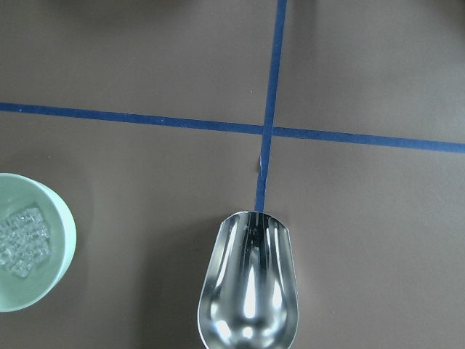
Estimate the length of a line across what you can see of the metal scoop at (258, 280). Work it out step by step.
True size ≈ 9.3 cm
Endpoints: (205, 280), (295, 280)
Apparent size = 295 - 205 = 90 px
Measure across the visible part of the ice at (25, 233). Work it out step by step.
True size ≈ 7.6 cm
Endpoints: (25, 209), (25, 276)
Apparent size = 276 - 209 = 67 px
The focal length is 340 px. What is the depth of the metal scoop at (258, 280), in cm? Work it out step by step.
Distance from the camera = focal length · true size / apparent size = 340 · 9.3 / 90 = 35.1 cm
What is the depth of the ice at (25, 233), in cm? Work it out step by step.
Distance from the camera = focal length · true size / apparent size = 340 · 7.6 / 67 = 38.6 cm
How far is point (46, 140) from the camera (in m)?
0.390
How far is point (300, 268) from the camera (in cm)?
36.4
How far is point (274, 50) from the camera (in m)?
0.372
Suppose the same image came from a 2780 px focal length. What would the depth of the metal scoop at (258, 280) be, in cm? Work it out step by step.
Distance from the camera = focal length · true size / apparent size = 2780 · 9.3 / 90 = 287.3 cm
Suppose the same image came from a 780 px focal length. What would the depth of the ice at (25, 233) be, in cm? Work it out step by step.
Distance from the camera = focal length · true size / apparent size = 780 · 7.6 / 67 = 88.5 cm
